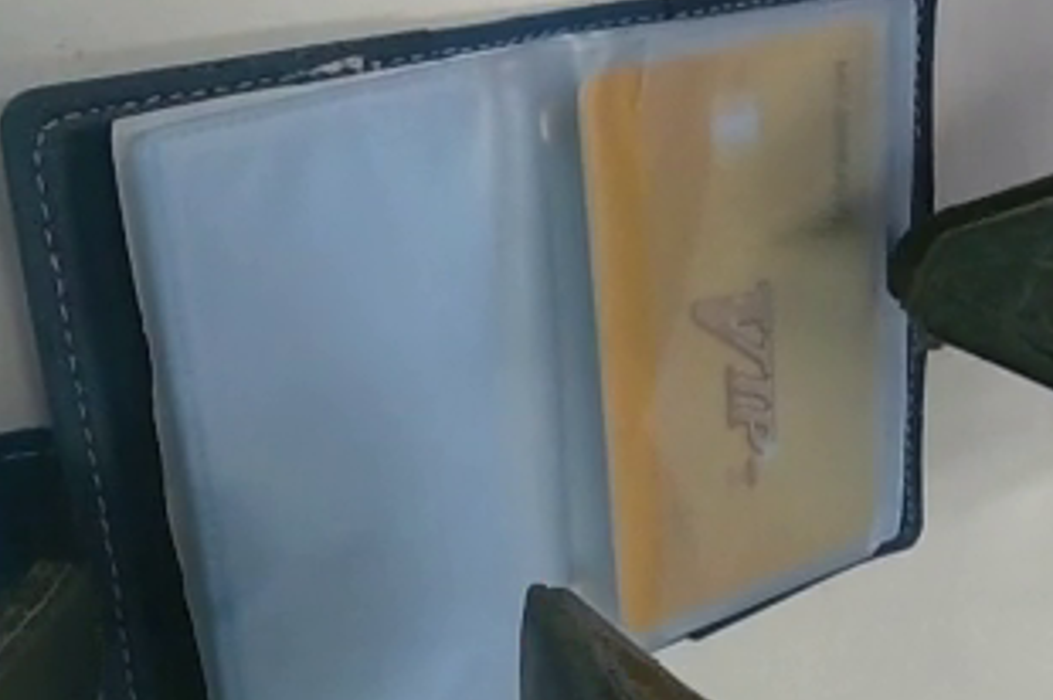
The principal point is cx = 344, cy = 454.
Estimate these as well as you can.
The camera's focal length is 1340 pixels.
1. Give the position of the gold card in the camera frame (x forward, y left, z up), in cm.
19.4, -5.7, 4.3
